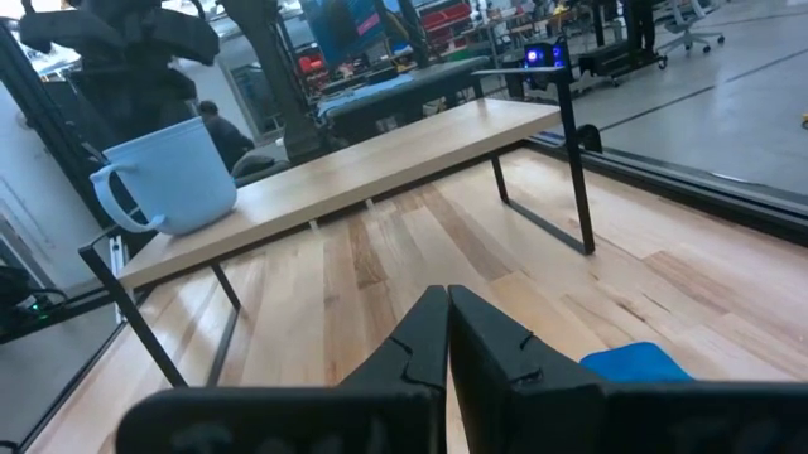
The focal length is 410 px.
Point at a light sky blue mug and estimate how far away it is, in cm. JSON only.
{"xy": [167, 164], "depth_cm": 33.9}
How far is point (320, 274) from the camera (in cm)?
56.3
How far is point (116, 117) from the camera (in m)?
0.389
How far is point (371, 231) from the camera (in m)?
0.648
